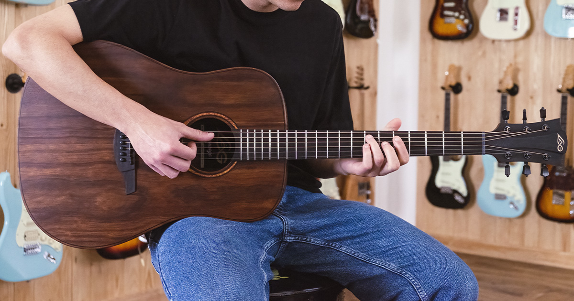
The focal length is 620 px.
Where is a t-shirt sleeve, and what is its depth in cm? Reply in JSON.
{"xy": [336, 91], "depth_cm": 133.8}
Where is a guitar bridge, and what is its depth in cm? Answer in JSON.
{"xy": [125, 160], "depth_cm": 106.4}
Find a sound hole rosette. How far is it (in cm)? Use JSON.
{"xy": [215, 148], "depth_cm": 110.1}
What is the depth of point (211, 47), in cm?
116.6
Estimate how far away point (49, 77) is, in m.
1.036
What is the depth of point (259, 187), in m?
1.104
